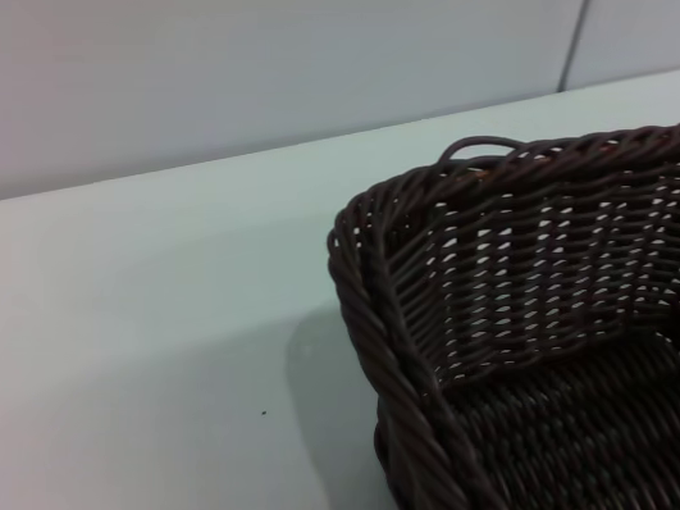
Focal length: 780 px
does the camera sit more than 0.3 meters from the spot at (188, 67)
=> yes
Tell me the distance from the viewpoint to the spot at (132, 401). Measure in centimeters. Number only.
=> 34.7
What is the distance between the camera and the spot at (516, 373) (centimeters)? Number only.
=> 36.6
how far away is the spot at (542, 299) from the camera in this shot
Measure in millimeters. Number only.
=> 353
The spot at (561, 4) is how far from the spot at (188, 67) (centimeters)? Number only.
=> 24.3
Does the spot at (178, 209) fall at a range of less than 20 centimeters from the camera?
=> no
